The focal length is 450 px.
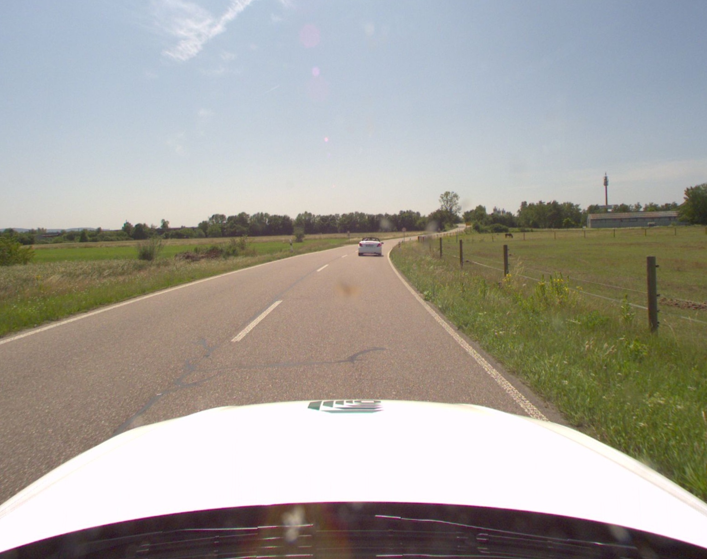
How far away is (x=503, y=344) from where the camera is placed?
5657 millimetres

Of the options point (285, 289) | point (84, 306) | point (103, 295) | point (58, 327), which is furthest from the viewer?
point (285, 289)

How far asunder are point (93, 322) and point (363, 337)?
4.72 m

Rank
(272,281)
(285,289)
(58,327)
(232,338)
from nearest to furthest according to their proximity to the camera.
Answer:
(232,338)
(58,327)
(285,289)
(272,281)

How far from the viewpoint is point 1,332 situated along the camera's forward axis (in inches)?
260

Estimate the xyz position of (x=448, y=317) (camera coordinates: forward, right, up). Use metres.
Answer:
(8.00, 1.65, -0.64)

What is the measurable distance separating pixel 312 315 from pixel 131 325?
307 centimetres

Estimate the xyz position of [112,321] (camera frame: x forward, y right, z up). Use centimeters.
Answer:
(775, -421, -70)

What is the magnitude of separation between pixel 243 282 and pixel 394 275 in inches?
217

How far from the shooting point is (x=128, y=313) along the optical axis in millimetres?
8529

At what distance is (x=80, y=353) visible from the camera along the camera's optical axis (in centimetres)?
569

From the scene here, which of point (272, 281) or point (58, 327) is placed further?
point (272, 281)

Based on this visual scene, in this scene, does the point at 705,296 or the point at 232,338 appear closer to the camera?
the point at 232,338

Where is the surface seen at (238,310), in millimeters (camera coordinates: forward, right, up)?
(8975, -2332, -596)

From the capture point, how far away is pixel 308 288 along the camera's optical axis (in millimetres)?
12597

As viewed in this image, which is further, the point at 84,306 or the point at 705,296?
the point at 705,296

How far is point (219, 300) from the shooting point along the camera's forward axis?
10.3 meters

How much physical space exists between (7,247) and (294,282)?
30.3 meters

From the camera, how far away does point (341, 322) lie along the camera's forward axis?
7.77m

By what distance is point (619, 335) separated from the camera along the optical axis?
6465mm

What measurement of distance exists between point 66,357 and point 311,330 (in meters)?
3.31

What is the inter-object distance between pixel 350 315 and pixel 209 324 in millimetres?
2526

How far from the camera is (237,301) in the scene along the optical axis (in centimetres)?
1003
